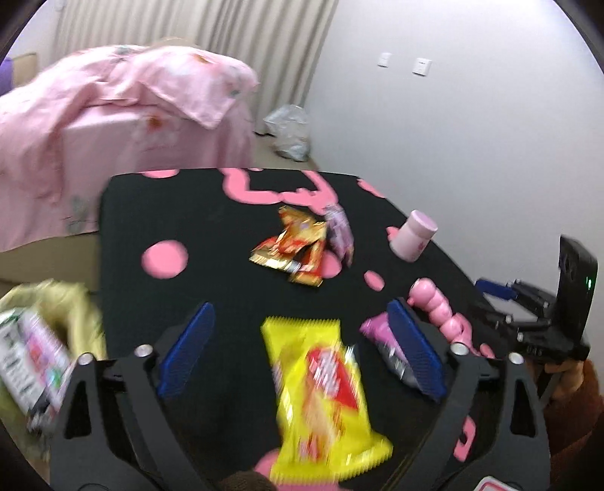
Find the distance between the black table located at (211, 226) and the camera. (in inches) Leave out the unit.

9.6

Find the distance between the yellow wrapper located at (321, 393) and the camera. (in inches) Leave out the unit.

5.3

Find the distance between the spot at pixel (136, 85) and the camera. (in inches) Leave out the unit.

10.4

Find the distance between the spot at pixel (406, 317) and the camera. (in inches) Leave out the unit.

3.9

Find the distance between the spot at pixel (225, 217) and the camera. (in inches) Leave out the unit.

10.3

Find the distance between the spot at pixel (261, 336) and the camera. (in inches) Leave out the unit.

6.7

